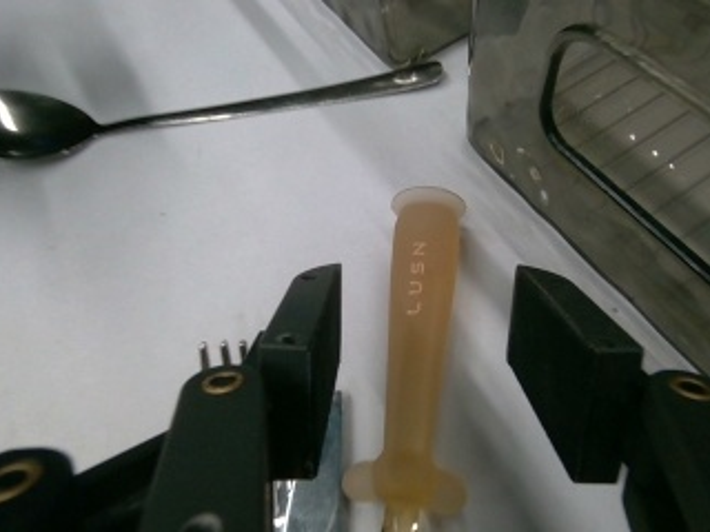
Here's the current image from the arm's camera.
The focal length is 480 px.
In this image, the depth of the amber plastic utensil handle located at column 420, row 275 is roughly 12.2 centimeters.
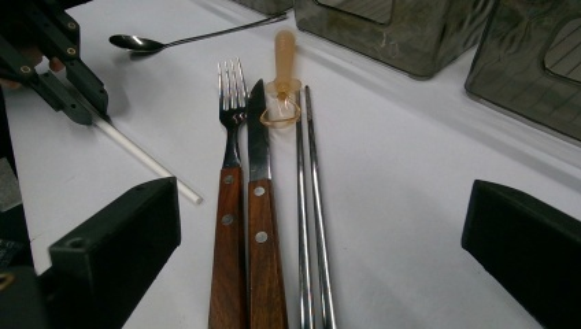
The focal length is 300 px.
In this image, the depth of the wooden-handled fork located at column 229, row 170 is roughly 17.1 centimeters.
